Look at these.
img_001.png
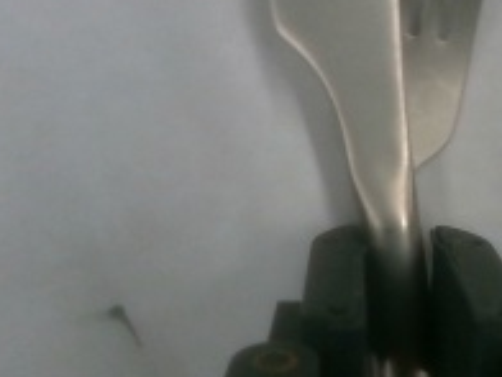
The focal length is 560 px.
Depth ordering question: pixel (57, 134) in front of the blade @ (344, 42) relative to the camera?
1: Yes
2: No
2
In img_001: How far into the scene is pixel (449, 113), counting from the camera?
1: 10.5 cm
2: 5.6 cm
1
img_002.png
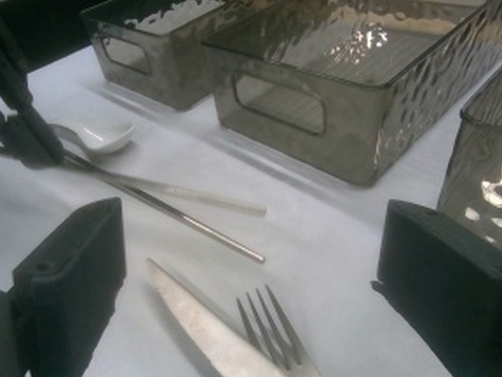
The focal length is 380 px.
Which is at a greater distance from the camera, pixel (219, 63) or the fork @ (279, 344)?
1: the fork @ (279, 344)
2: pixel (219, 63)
2
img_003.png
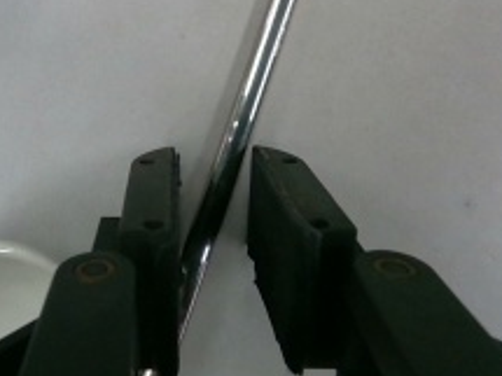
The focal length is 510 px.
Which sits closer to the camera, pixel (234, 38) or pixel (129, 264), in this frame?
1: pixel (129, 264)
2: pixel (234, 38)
1
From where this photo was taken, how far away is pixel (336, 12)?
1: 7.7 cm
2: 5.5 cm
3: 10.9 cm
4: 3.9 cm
3
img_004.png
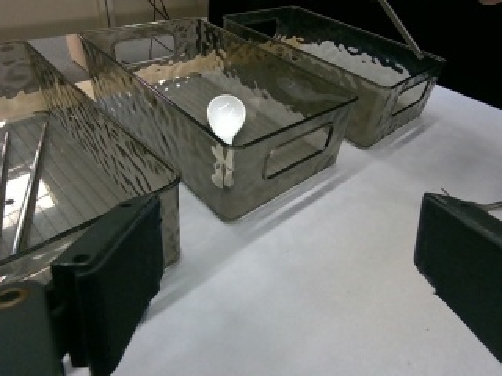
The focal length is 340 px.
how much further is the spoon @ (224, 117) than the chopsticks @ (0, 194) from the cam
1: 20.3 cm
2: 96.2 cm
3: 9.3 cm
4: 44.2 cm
3
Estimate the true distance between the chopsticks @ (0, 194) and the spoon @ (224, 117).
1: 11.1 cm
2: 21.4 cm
2
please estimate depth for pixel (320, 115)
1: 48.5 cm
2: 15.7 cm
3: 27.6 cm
3
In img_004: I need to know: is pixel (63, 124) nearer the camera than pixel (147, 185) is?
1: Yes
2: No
2
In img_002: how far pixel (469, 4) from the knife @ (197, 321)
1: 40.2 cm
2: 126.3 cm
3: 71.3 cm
1
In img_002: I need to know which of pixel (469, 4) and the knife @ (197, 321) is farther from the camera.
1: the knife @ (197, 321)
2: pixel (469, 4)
2
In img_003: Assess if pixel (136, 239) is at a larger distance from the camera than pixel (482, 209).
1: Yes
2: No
2
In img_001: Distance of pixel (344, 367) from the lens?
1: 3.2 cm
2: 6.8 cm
2
